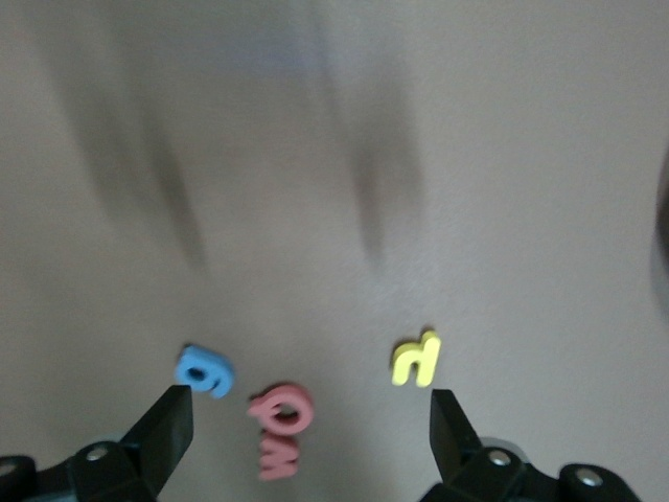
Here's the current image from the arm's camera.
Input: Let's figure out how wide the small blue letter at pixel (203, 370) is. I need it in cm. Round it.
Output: About 3 centimetres.
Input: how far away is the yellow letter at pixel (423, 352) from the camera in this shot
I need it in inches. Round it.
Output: It's about 9 inches away.
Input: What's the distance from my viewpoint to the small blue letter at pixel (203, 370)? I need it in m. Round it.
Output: That's 0.24 metres.
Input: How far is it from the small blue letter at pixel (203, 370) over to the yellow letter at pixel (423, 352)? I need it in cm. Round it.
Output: About 13 centimetres apart.
